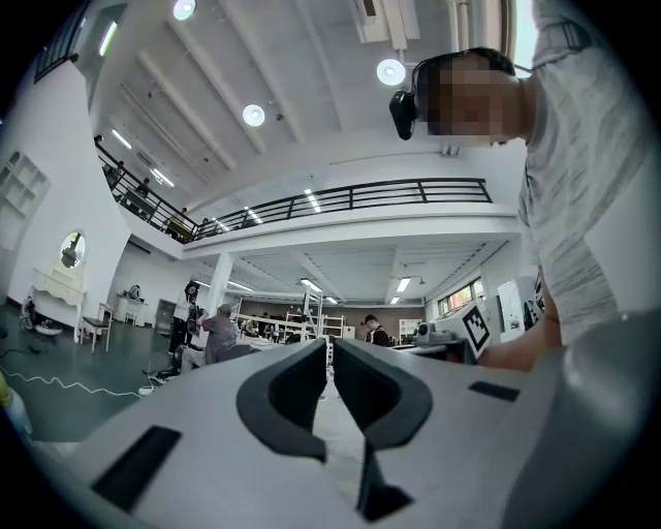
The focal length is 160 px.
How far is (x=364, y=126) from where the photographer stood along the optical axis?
344.9cm

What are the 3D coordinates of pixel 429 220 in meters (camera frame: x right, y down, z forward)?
(1.397, -0.577, 1.923)

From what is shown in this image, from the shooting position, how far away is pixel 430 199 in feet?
7.65

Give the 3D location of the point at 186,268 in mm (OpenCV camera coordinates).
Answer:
(-5320, 236, 4622)

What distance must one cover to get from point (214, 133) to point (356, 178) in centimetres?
517.5

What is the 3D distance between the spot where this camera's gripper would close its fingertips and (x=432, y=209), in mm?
2426

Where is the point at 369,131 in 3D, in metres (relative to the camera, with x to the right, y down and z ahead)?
(1.105, -3.585, 3.483)

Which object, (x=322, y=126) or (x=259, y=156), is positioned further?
(x=259, y=156)

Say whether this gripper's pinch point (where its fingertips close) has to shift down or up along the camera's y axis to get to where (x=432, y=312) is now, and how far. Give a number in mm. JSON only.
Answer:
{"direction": "down", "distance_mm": 1777}

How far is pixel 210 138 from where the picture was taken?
371.9cm

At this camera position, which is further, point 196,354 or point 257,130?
point 257,130

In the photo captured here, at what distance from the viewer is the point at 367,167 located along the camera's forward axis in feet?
10.36

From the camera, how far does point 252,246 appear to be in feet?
9.03

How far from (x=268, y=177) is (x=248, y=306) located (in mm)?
5905

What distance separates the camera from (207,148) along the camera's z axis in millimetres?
3995

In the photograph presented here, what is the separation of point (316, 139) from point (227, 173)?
3.78 meters

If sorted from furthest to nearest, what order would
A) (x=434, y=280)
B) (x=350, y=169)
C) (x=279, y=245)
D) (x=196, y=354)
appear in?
(x=434, y=280)
(x=350, y=169)
(x=279, y=245)
(x=196, y=354)

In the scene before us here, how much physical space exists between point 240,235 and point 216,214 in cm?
622.5

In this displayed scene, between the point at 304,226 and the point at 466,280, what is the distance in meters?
4.06

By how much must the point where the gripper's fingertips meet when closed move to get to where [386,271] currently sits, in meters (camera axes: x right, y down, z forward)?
(1.467, 0.187, 3.727)

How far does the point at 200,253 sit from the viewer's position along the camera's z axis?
337.3 cm

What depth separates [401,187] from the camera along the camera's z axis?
8.430ft

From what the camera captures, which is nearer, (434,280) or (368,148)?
(368,148)

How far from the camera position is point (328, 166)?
11.762ft

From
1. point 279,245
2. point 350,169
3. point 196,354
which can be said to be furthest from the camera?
point 350,169

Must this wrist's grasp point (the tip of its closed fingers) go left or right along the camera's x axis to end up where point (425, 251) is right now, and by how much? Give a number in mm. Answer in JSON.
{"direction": "right", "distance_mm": 1884}

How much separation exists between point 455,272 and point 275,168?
231.34 inches
